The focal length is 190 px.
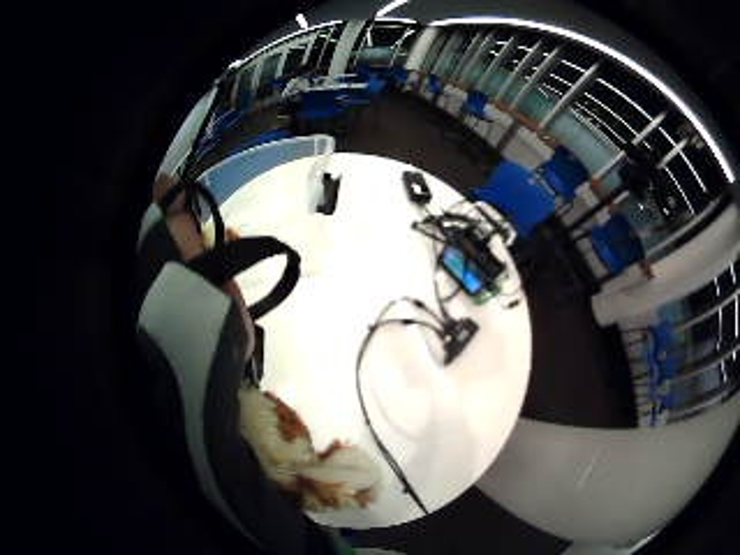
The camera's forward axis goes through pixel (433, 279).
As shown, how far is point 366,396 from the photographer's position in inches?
10.88

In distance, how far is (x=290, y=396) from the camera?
9.02 inches

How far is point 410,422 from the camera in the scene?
274 mm

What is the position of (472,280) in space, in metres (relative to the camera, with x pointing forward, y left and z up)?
(0.413, -0.086, -0.003)

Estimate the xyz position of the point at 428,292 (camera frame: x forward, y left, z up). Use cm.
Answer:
(40.1, 1.0, -2.7)

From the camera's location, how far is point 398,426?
0.872ft

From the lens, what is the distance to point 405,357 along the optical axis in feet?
1.061

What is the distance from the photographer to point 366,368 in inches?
11.73

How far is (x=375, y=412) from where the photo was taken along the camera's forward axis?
0.269 meters

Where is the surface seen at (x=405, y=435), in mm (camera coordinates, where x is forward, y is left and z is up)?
(260, 50, -278)

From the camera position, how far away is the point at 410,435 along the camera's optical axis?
26.1 cm

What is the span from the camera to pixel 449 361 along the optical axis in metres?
0.337
